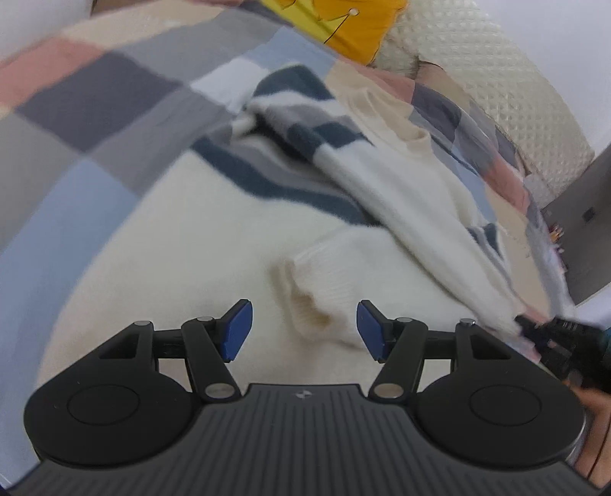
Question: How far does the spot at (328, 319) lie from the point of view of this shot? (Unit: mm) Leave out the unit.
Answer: 187

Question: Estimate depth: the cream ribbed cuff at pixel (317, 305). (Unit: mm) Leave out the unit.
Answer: 183

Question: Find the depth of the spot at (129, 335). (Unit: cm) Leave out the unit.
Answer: 8.2

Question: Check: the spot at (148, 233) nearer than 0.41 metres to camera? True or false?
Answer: true

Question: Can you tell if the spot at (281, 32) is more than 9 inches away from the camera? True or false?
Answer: true

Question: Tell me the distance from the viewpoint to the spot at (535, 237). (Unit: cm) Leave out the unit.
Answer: 78.4

